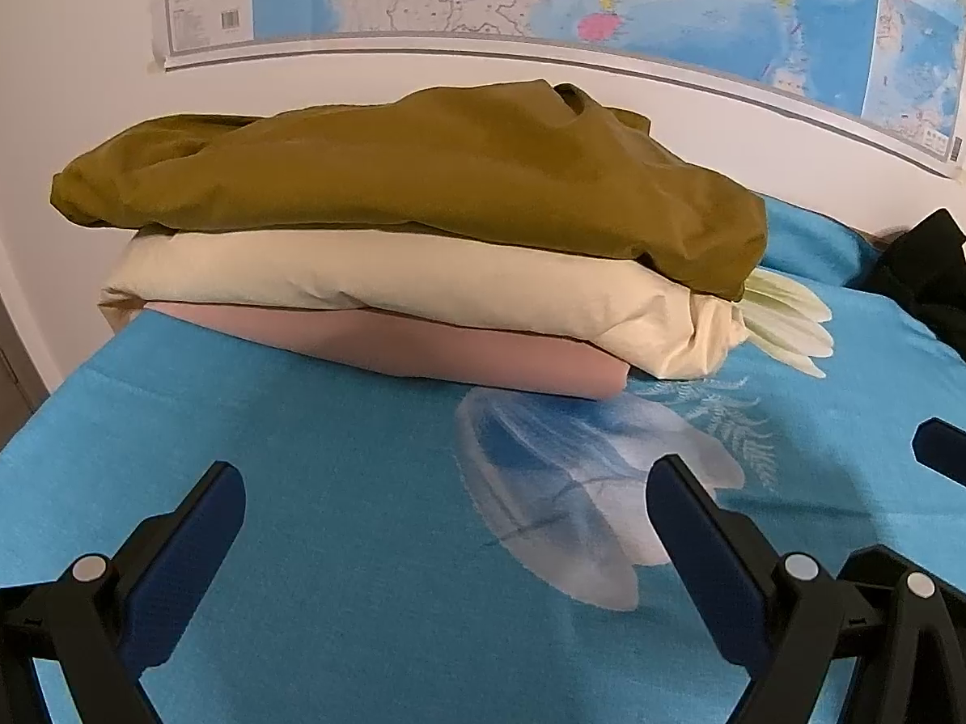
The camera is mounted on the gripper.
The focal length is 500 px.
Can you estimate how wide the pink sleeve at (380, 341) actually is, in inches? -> roughly 1.1 inches
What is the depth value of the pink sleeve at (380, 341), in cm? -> roughly 23.0 centimetres
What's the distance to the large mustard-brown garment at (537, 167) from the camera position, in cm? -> roughly 21.5 centimetres
